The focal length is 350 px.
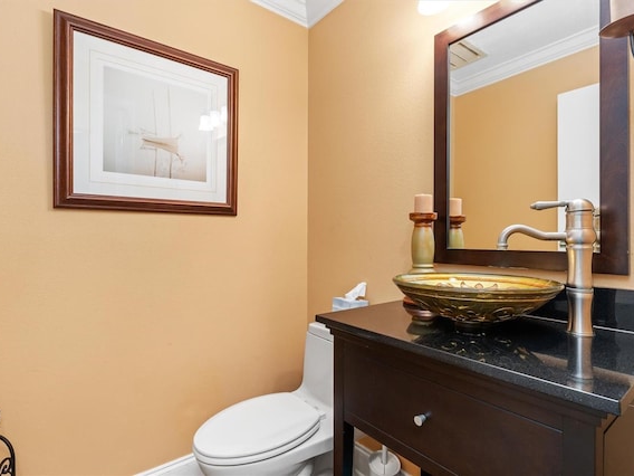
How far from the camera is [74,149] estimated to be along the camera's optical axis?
55.1 inches

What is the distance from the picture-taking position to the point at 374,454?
1468mm

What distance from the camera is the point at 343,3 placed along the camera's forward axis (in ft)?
5.90

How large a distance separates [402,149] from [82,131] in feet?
4.31

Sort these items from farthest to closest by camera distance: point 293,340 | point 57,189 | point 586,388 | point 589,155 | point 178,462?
1. point 293,340
2. point 178,462
3. point 57,189
4. point 589,155
5. point 586,388

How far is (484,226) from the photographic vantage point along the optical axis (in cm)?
120

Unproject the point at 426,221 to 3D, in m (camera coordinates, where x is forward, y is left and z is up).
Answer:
(1.22, -0.39, 0.06)

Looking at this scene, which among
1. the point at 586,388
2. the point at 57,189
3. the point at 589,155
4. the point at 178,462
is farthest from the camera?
the point at 178,462

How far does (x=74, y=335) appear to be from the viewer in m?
1.41

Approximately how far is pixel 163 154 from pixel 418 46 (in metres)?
1.20

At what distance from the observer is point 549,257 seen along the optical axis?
3.35 feet

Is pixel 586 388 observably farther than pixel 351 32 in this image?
No

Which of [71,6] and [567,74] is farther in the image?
[71,6]

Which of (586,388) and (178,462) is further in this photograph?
(178,462)

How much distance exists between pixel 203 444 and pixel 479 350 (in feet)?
3.32

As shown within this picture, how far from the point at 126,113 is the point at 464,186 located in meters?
1.42

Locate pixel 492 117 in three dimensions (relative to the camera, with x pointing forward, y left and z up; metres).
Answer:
(1.20, -0.61, 0.42)

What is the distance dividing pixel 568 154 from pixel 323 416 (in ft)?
4.25

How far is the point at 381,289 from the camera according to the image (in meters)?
1.60

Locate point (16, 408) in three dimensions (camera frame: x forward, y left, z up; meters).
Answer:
(1.32, 1.11, -0.63)

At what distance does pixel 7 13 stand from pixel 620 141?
2.03m

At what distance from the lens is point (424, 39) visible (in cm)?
140

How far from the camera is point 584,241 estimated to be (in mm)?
823
